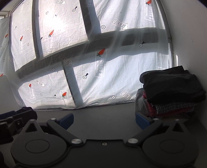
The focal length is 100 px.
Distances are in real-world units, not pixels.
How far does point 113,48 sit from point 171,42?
1.442ft

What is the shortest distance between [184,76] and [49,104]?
1.151m

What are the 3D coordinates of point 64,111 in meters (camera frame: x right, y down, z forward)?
(-0.383, 0.216, 0.814)

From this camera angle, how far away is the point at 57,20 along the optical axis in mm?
578

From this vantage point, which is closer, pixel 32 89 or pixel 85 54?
pixel 85 54

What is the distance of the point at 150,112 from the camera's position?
378mm

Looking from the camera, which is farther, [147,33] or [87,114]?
[87,114]

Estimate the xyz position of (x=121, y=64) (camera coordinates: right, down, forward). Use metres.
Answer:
(0.106, -0.167, 0.644)

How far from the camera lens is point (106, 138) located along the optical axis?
0.469 m

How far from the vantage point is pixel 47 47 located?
2.187 feet

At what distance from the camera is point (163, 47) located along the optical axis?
54.7 centimetres

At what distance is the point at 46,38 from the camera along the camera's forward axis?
640mm

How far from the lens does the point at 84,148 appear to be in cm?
4.9

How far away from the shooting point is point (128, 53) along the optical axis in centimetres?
60.6

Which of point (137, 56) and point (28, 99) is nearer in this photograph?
point (137, 56)

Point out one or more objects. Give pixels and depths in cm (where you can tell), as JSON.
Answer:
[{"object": "white wall", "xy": [191, 45]}, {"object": "black garment", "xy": [170, 84], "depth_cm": 34.2}, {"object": "bare grey table", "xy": [103, 111], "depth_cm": 72.2}]

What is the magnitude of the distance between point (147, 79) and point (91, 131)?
43.3cm

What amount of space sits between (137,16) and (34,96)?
1.243 m
